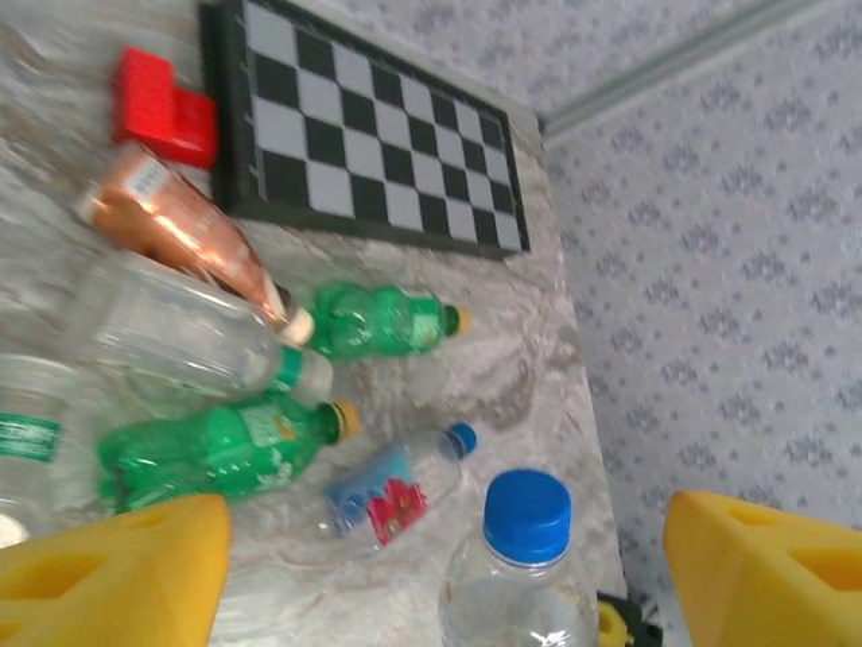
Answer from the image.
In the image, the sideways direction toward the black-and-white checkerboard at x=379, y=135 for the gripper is left.
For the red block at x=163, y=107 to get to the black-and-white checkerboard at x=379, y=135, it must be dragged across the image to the right.
